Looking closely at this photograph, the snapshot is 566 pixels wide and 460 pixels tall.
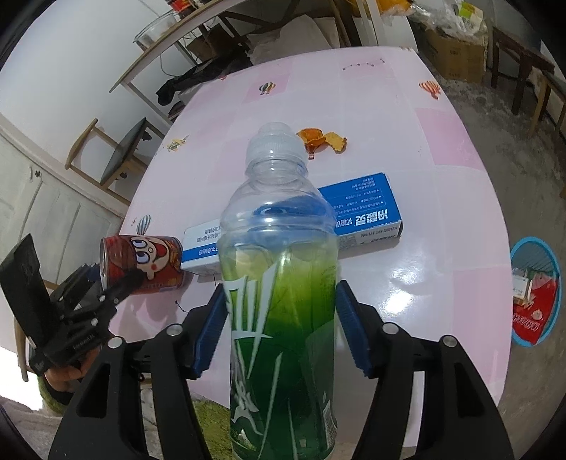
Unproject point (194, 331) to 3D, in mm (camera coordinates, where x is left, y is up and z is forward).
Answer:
(34, -39, 76)

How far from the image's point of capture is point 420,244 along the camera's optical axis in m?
0.15

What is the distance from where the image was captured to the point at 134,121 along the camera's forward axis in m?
1.12

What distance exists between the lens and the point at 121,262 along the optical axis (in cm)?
16.2

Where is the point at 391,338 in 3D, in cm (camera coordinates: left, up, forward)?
(-4.2, -4.0, 6.9)

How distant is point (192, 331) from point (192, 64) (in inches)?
66.42

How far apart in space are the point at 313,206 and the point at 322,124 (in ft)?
0.64

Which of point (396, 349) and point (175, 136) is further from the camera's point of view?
point (175, 136)

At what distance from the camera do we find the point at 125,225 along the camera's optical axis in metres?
0.37

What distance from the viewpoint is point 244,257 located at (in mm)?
94

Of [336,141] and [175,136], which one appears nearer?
[336,141]

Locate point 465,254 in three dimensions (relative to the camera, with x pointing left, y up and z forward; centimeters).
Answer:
(-15.3, -1.7, 13.1)

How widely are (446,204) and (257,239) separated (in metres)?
0.17

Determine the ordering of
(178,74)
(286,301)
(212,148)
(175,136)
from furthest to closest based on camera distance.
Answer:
(178,74)
(175,136)
(212,148)
(286,301)

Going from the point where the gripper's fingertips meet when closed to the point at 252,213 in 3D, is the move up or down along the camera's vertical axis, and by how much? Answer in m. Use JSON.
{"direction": "up", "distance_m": 0.046}

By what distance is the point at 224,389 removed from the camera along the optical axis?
167 millimetres

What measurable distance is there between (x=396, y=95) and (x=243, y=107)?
0.27m

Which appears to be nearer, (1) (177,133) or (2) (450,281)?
(2) (450,281)

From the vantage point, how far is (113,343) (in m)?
0.06

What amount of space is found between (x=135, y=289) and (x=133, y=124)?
5.077 ft

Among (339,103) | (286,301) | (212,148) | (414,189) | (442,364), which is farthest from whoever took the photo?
(212,148)

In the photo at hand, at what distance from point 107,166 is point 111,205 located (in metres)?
0.36

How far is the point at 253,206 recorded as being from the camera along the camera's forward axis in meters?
0.10

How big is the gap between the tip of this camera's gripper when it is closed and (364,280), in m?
0.07

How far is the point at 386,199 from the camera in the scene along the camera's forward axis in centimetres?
14.5

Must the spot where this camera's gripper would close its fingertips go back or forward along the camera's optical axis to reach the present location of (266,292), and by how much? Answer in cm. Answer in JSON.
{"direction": "back", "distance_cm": 3.9}

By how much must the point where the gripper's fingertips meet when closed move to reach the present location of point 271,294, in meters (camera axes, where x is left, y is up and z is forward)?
(0.005, 0.011, -0.039)
